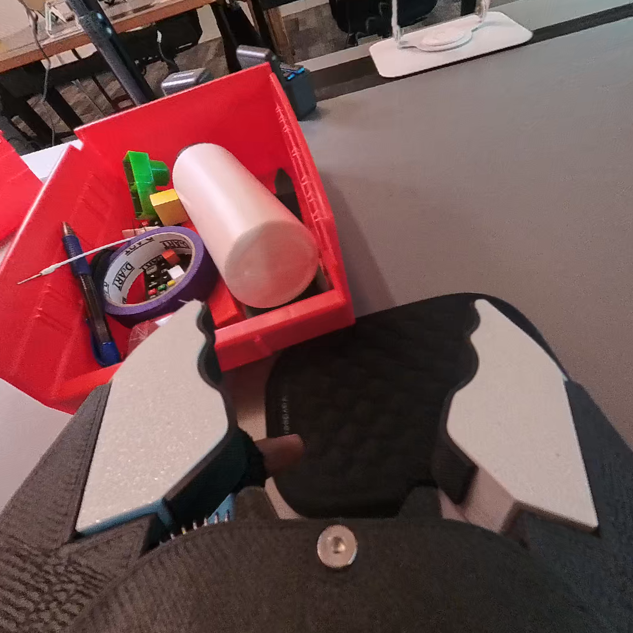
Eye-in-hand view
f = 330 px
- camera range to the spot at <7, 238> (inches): 20.9
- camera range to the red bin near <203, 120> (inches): 14.7
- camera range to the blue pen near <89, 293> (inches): 10.4
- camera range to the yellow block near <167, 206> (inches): 13.6
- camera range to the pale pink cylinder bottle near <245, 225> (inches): 8.6
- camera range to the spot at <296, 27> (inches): 132.3
